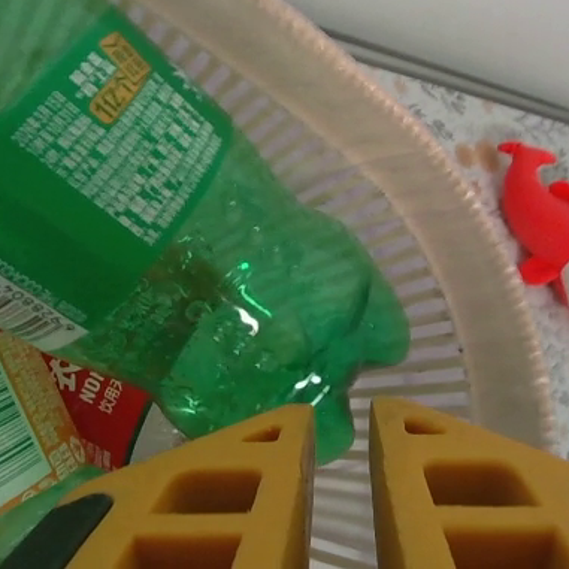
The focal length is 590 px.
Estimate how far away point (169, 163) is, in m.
0.099
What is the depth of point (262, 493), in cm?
6.4
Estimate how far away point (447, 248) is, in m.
0.144
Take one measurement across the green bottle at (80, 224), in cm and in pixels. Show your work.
Real size ≈ 5.3 cm
Edges: (17, 331), (172, 68)
Size in the image = √((172 - 17)² + (331 - 68)²) = 305 px
